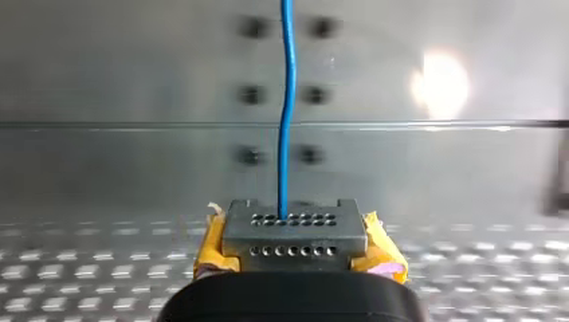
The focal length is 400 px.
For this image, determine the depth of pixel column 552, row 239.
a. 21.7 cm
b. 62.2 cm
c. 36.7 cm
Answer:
a
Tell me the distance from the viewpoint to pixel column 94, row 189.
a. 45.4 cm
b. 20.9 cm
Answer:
b
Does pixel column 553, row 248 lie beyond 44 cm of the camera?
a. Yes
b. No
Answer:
b
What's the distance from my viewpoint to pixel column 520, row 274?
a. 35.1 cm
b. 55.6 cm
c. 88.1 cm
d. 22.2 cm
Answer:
d
